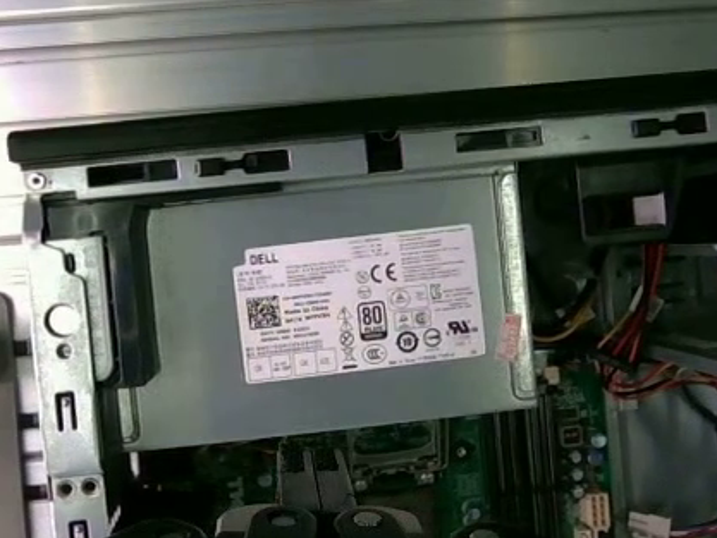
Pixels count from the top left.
Tell me by how much the spot at pixel (427, 2) is farther from the camera than the power supply at (337, 330). Report lengths in millimetres.
About 159mm.

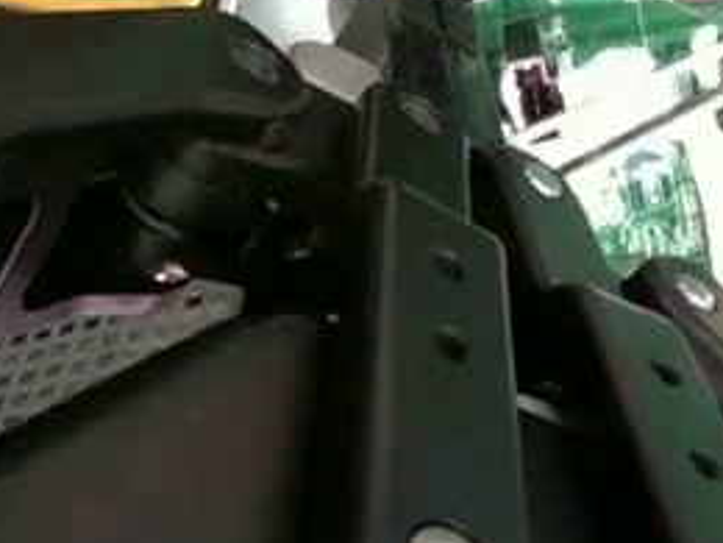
Tell me by how much the spot at pixel (685, 218) is farther from the camera than the spot at pixel (582, 277). Report lengths in millimetres.
About 73mm.

